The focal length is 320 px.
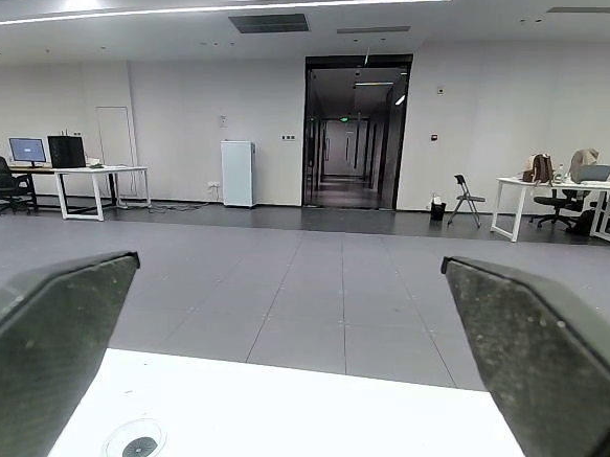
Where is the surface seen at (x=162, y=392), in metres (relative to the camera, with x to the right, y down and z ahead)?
(-0.166, 0.191, 0.357)

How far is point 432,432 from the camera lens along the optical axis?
321 millimetres

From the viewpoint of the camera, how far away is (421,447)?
304 mm

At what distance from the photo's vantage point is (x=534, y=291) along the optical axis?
2.56 inches

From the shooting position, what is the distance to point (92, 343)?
0.07 metres

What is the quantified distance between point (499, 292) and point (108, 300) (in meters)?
0.10

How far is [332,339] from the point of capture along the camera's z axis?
1736mm

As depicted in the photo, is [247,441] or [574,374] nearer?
[574,374]

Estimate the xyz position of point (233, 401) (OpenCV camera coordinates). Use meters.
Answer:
(-0.080, 0.195, 0.349)

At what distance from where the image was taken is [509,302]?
7.1 cm

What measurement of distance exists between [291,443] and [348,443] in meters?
0.06

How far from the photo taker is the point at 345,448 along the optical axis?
0.980 feet

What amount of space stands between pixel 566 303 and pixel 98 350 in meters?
0.10

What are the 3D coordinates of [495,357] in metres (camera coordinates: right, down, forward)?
(0.045, 0.030, 0.075)

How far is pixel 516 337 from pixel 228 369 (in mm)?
393

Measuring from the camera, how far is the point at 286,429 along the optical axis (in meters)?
0.32

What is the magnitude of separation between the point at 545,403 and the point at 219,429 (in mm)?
332

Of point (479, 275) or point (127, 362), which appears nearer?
point (479, 275)

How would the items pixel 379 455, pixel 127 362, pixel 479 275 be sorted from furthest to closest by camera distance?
pixel 127 362, pixel 379 455, pixel 479 275

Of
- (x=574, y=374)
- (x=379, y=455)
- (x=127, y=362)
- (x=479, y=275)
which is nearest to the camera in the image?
(x=574, y=374)

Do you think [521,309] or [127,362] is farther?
[127,362]

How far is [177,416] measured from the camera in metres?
0.32

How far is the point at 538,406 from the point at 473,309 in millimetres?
25
